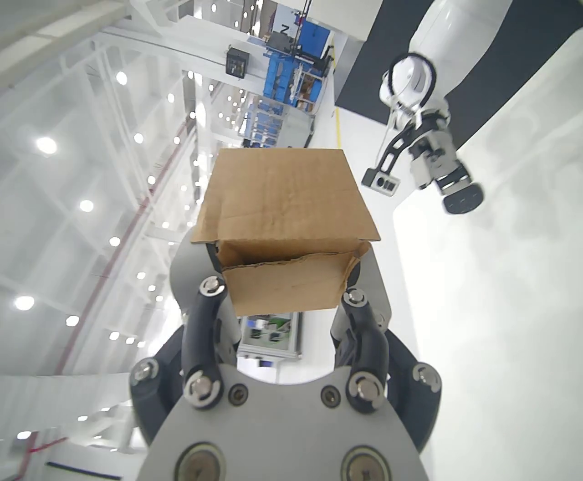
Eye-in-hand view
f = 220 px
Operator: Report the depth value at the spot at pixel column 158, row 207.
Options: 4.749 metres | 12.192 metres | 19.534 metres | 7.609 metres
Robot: 7.609 metres
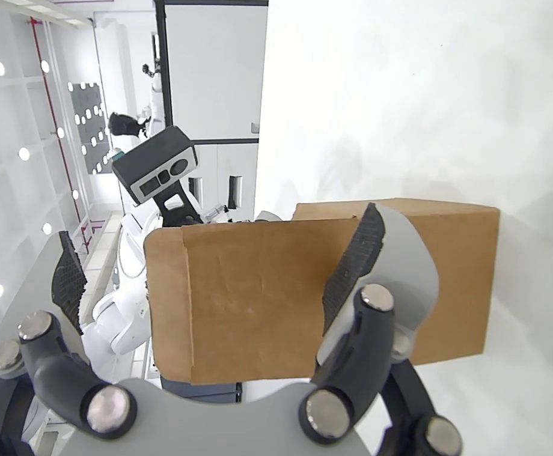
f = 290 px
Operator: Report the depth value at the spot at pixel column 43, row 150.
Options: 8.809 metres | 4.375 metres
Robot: 4.375 metres
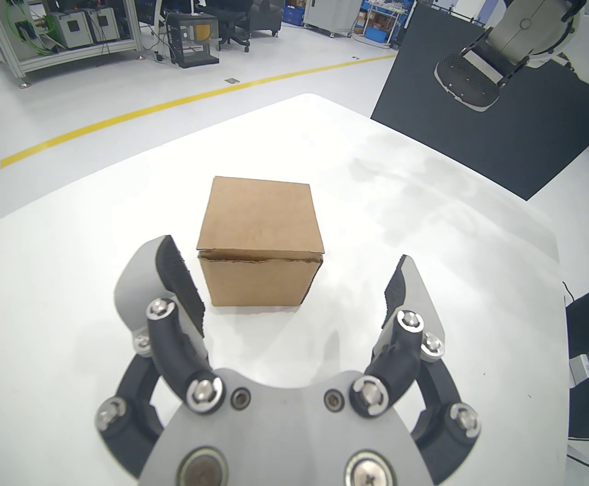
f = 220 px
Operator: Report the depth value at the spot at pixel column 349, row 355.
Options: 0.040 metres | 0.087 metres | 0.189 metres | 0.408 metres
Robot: 0.189 metres
